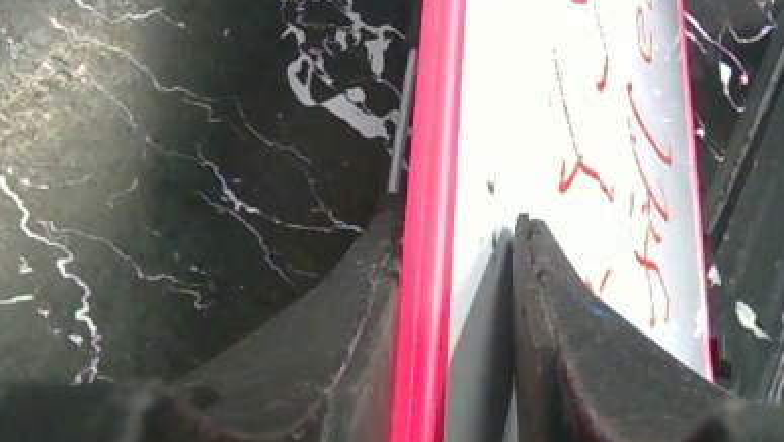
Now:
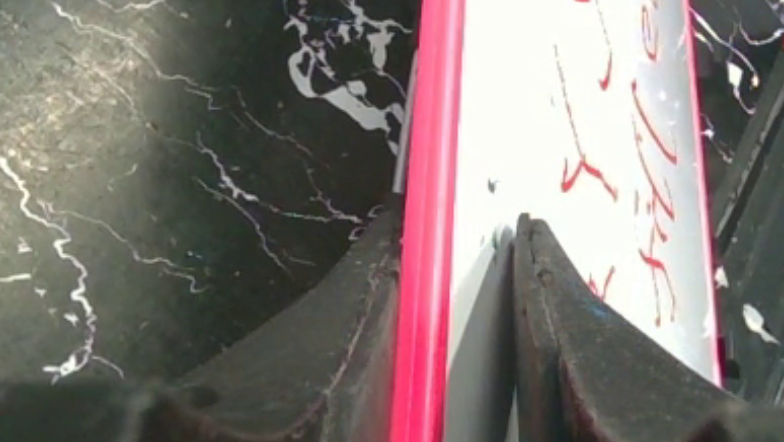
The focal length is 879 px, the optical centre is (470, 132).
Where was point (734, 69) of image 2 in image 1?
[724, 68]
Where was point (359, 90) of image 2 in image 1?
[358, 97]
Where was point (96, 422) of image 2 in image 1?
on the gripper
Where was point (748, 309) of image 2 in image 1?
[741, 306]
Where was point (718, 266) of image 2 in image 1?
[711, 265]
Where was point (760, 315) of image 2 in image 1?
[752, 311]
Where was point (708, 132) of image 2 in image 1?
[699, 132]
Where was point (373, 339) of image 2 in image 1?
on the gripper
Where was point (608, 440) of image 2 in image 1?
on the gripper
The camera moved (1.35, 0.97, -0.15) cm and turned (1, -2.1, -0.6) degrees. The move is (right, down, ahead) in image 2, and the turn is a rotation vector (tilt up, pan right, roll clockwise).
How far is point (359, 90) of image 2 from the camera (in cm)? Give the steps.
In image 1: (358, 97)
Lens distortion: small
Without the rotation = (358, 97) rotated by (-1, 2.1, 0.6) degrees = (391, 111)
Disparity in x = 391 - 359 = 32 px
Pixels from centre = 391 - 470 = -79 px
Depth = (focal length × move right - pixels from centre × move ahead) / disparity = (879 × 1.35 - (-79) × (-0.15)) / 32 = (1186.65 - 11.85) / 32 = 1174.8 / 32 = 36.7 cm
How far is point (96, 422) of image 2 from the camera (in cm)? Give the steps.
In image 1: it moves with the camera, so can't triangulate
Depth ≈ 3.7 cm
